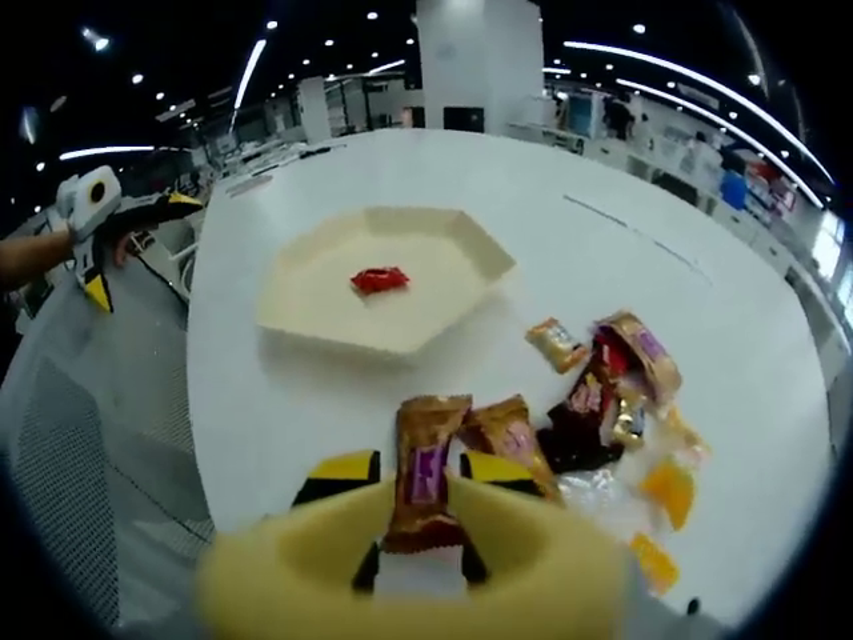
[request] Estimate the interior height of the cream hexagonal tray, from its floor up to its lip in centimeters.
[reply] About 2.6 cm
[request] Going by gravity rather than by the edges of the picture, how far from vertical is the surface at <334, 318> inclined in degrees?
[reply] About 90 deg
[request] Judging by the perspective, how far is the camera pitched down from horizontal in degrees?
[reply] About 44 deg
